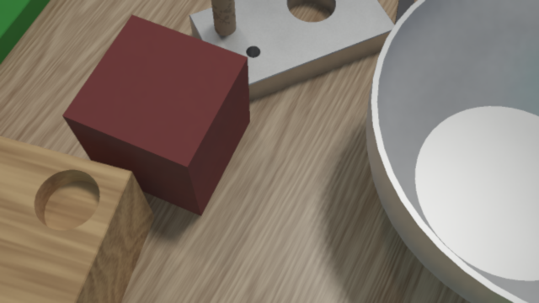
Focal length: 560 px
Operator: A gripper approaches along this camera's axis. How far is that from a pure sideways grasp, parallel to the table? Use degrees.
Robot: 64°.
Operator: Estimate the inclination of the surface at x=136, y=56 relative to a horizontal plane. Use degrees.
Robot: 0°.
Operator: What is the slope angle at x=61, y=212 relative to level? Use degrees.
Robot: 0°.
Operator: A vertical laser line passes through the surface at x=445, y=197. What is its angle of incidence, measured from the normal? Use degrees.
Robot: 0°.
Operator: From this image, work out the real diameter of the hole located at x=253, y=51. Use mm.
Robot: 7 millimeters.
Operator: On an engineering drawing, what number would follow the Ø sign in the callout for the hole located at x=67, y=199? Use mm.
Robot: 24 millimeters.
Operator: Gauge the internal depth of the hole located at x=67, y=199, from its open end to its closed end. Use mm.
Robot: 11 millimeters.
